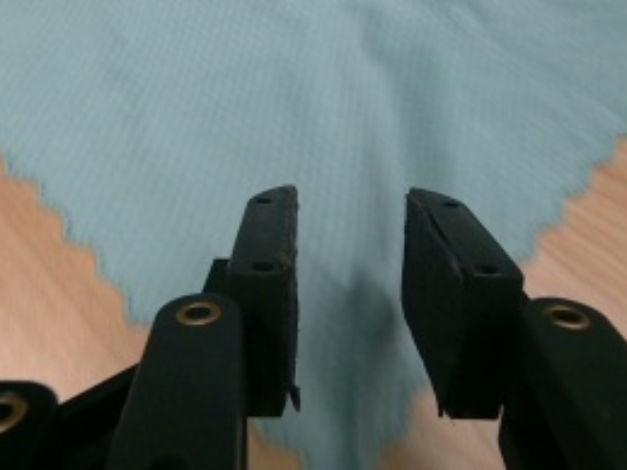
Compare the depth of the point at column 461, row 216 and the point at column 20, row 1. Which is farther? The point at column 20, row 1
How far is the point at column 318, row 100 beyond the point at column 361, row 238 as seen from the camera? 2.0 centimetres
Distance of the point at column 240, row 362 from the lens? 6.3 centimetres
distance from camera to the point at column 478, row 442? 11.1 centimetres
